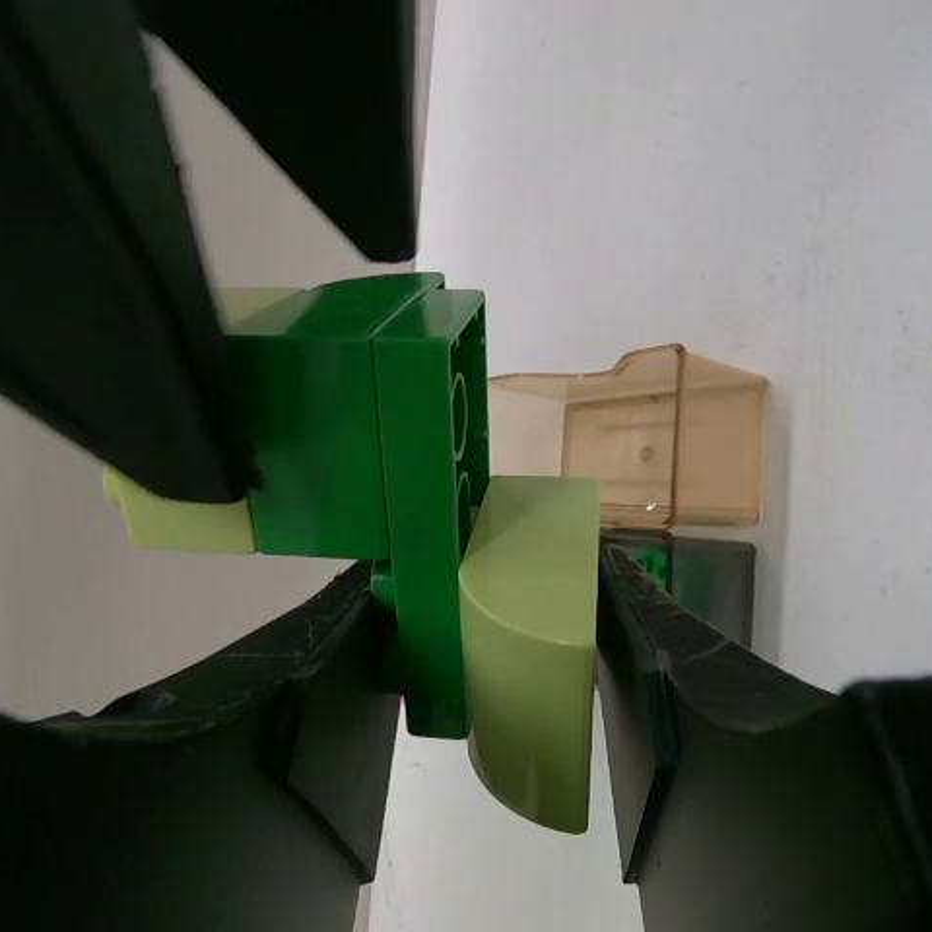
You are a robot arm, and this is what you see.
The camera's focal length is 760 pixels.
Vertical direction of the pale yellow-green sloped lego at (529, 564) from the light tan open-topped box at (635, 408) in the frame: down
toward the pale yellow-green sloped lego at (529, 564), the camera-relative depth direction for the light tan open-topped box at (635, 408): closer
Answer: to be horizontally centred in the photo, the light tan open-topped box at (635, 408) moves left.
